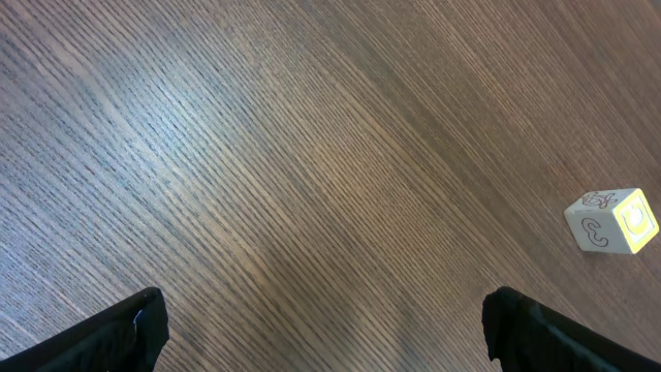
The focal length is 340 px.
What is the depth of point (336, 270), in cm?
17.0
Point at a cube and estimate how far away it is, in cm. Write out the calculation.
Pixel: (611, 221)
Edges: (609, 190), (613, 252)
Span in pixels = √((613 - 609)² + (252 - 190)²) = 62 px
True span ≈ 3.9 cm
Depth = focal length × true span / span in pixels = 340 × 3.9 / 62 = 21.4 cm
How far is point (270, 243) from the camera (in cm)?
16.2
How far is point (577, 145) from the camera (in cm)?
23.7
